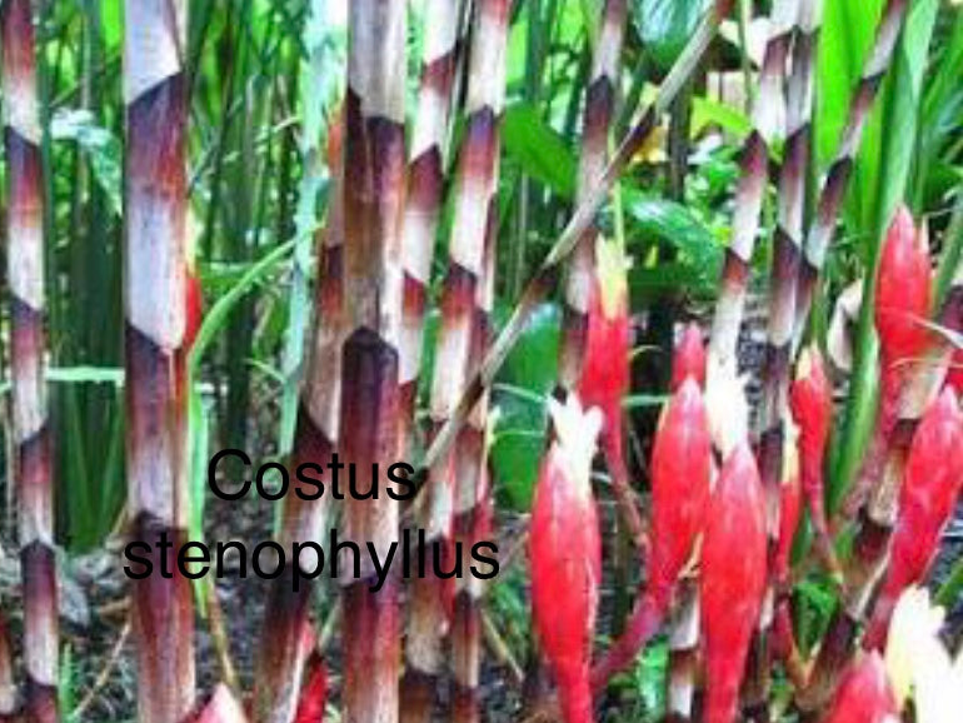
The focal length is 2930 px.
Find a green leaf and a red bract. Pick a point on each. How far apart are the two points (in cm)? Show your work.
Green leaf: at (93, 149), depth ≈ 164.8 cm
Red bract: at (728, 603), depth ≈ 112.3 cm
Gap across the image ≈ 38.3 cm
Depth gap = 164.8 − 112.3 = 52.5 cm
Total distance = √(gap across the image² + depth gap²) = √(38.3² + 52.5²) = 65.0 cm
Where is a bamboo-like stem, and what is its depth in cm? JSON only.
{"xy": [468, 538], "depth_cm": 138.6}
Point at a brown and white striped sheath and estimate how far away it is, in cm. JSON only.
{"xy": [304, 512], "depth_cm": 108.5}
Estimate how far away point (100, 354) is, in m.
1.994
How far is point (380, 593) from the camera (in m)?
1.052
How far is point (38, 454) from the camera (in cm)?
127.3
